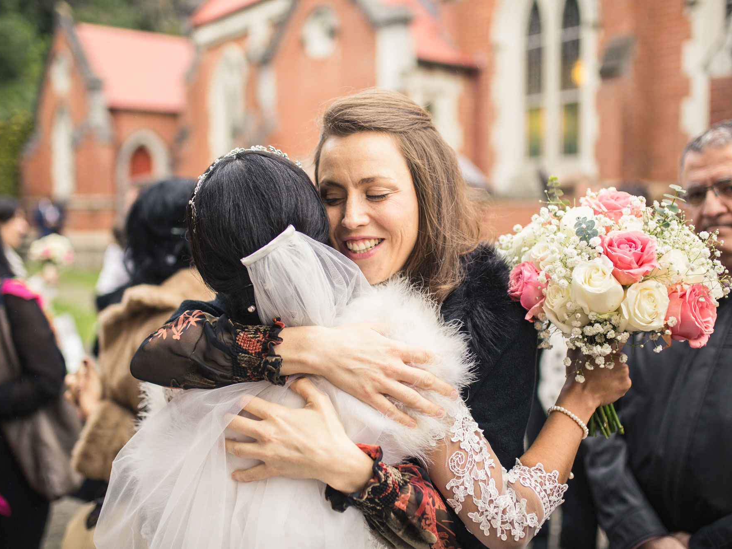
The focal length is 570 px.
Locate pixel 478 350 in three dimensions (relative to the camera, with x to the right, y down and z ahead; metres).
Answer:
(0.34, 0.23, 1.72)

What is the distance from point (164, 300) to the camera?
2.51 m

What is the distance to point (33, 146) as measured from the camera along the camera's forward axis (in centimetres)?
2765

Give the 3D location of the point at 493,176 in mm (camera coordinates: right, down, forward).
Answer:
(2907, -2222, 12995)

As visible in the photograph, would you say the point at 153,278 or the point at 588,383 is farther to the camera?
the point at 153,278

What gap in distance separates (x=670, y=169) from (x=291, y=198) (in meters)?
10.4

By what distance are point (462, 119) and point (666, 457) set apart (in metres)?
11.8

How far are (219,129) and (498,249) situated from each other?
21.1 meters

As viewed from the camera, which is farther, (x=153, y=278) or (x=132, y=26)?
(x=132, y=26)

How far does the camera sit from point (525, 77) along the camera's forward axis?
12.6 m

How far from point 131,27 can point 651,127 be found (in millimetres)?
38713

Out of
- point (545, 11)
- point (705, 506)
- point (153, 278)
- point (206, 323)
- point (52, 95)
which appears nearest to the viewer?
point (206, 323)

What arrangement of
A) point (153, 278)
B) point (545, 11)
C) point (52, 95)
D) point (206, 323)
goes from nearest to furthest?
point (206, 323) < point (153, 278) < point (545, 11) < point (52, 95)

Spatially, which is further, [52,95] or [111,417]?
[52,95]

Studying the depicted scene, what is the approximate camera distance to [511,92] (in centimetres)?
1275

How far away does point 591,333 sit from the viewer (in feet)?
5.72

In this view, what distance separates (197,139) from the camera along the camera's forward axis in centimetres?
2243

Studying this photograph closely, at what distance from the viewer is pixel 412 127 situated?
1914 mm

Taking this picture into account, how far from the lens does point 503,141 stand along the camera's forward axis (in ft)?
42.2

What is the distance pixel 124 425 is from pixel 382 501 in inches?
60.6

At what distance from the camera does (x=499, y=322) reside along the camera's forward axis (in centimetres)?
180

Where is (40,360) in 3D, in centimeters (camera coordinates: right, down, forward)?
(-169, 45, 297)

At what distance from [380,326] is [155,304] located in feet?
4.32
